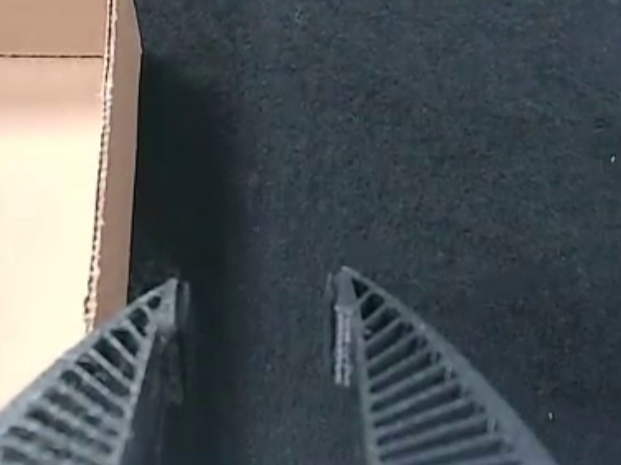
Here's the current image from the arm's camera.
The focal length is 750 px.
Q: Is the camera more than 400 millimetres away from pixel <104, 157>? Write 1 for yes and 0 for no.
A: 0
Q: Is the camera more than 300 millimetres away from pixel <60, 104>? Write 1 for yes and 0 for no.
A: 0
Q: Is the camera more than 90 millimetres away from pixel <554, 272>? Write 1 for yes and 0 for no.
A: 1
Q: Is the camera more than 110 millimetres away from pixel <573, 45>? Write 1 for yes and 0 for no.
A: 1
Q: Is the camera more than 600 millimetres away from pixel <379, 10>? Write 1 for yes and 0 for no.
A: 0
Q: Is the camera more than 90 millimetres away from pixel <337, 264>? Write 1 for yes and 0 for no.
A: 1
